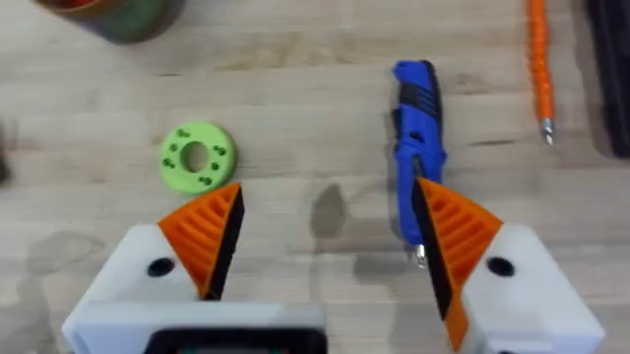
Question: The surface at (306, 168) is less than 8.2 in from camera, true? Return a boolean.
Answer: False

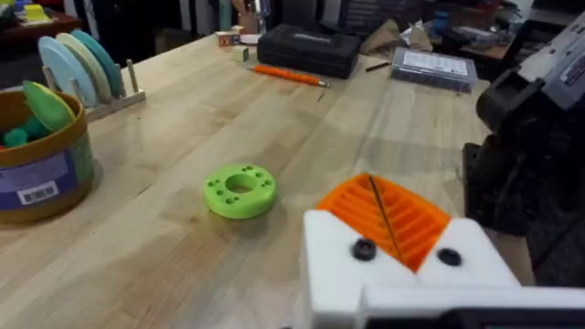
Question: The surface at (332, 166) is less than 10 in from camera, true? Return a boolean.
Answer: False

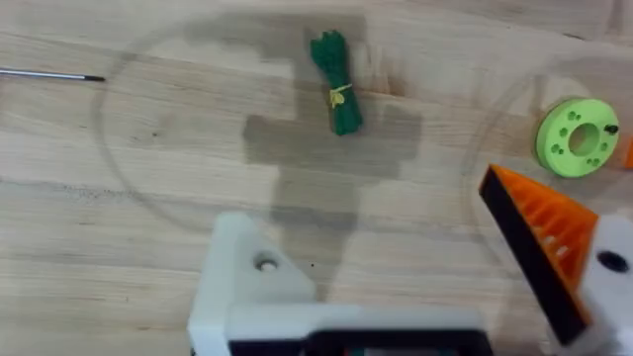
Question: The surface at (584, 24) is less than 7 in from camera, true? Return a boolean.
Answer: False

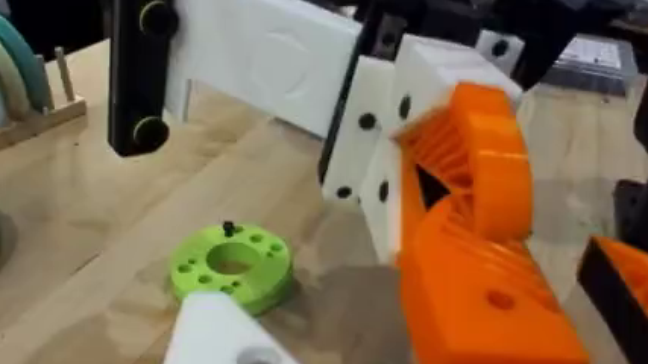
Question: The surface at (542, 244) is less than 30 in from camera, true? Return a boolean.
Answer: True

